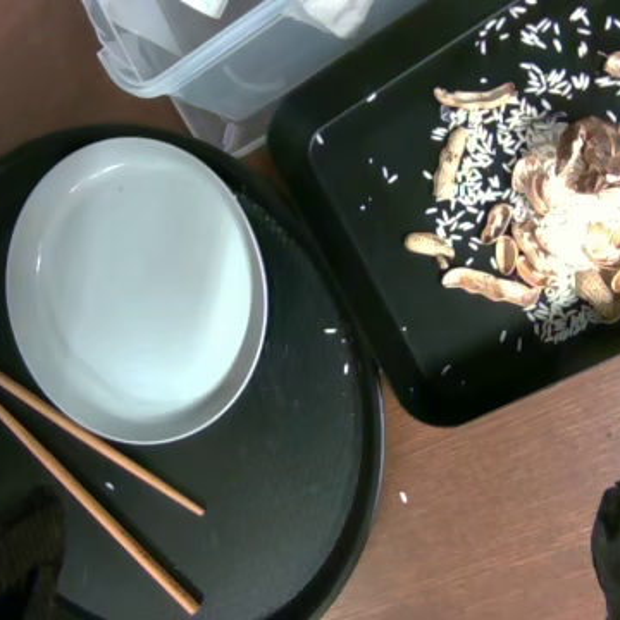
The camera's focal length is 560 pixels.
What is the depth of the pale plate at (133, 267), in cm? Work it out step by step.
True span ≈ 18.7 cm
Opposite edges: (69, 157), (203, 425)
Apparent span = √((203 − 69)² + (425 − 157)²) = 300 px
Depth = focal length × true span / apparent span = 560 × 18.7 / 300 = 34.9 cm
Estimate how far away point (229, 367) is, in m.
0.345
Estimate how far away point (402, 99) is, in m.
0.306
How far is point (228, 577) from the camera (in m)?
0.361
